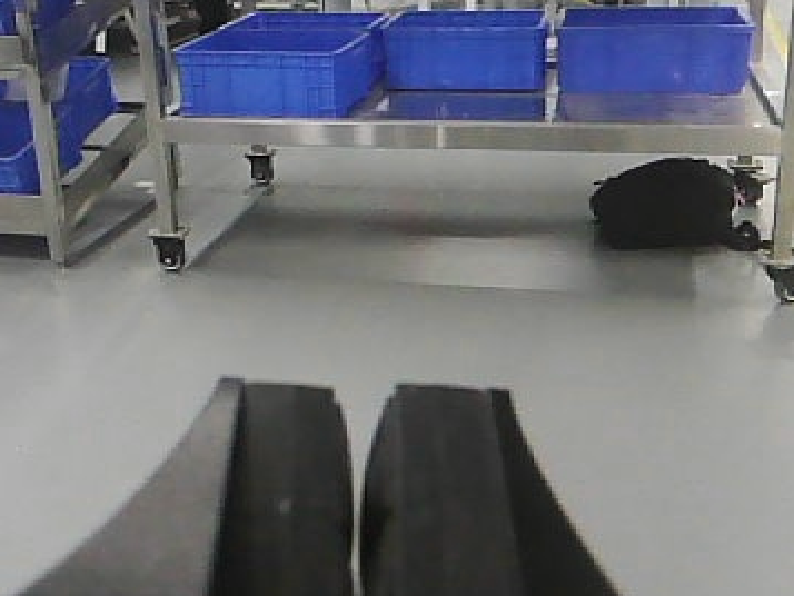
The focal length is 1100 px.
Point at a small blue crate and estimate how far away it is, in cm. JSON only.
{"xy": [617, 50], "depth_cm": 262.2}
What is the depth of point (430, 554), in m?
0.082
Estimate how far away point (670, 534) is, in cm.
158.6
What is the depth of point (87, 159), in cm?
294.8
